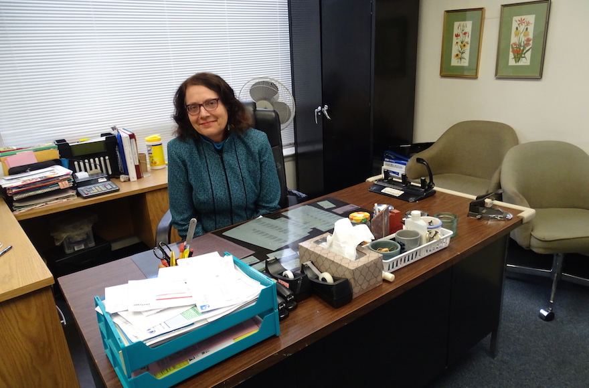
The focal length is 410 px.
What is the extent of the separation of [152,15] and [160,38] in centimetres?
16

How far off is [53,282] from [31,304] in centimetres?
10

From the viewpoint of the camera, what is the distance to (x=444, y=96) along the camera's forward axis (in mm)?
3262

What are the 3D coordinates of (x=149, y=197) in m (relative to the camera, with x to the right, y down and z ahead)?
(-0.86, 0.02, 2.43)

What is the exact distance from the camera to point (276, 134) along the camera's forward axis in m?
2.13

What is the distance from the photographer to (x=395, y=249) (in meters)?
1.24

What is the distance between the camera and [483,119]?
10.0 feet

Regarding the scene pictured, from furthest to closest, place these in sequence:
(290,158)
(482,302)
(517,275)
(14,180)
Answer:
(290,158) > (517,275) > (14,180) > (482,302)

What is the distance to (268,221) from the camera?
164 cm

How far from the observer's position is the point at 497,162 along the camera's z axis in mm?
2854

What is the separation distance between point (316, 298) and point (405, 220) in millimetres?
468

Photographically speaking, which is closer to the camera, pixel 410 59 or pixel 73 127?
pixel 73 127

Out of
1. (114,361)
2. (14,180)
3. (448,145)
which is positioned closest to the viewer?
(114,361)

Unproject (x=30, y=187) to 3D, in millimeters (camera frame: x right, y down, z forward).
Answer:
(-1341, -32, 2088)

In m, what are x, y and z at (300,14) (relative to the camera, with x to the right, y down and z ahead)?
(0.05, -1.46, 3.33)

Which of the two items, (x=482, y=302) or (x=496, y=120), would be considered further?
(x=496, y=120)

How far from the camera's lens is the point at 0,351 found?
1.42m

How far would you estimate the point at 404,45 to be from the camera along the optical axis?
124 inches

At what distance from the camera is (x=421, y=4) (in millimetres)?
3227

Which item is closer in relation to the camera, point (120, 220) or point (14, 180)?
point (14, 180)

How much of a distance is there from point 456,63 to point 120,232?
277 centimetres

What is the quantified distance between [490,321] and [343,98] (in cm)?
199

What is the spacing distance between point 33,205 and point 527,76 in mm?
3074
